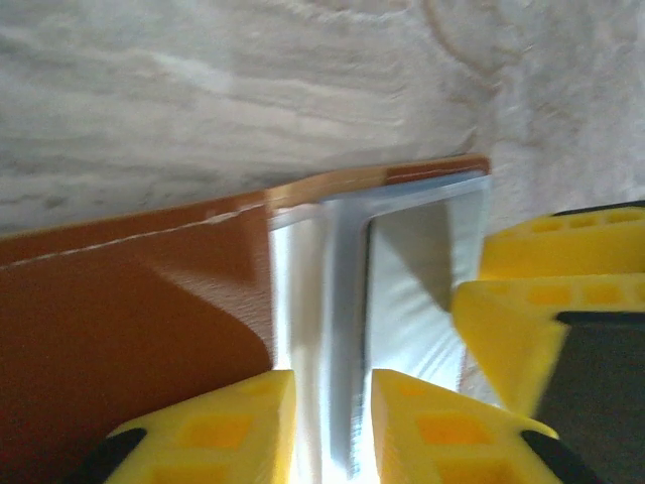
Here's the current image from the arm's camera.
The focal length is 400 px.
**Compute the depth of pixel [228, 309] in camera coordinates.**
Approximately 8 cm.

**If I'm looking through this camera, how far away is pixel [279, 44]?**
Somewhere near 8 cm.

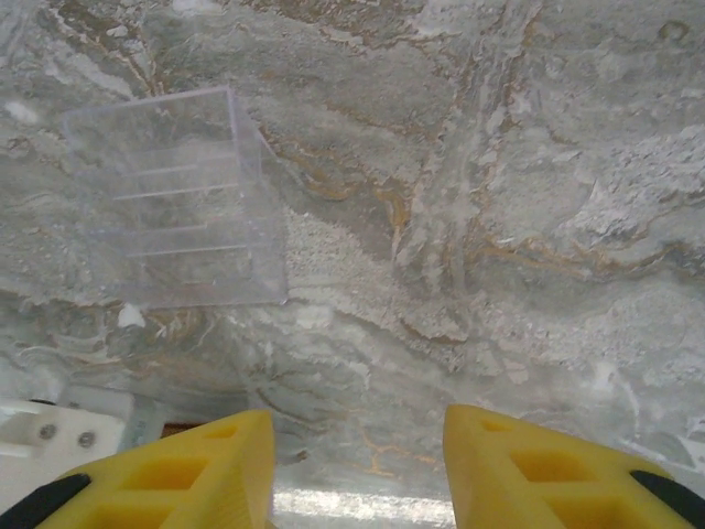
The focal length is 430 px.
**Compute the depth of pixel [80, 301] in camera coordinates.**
Approximately 31 cm.

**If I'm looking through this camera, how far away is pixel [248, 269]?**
Somewhere near 28 cm.

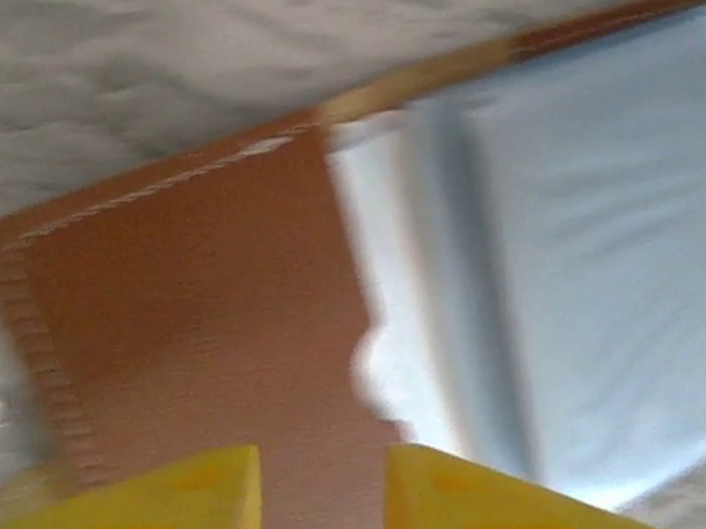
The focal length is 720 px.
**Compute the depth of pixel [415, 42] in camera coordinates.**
Approximately 13 cm.

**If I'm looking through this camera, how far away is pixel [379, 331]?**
Somewhere near 14 cm.

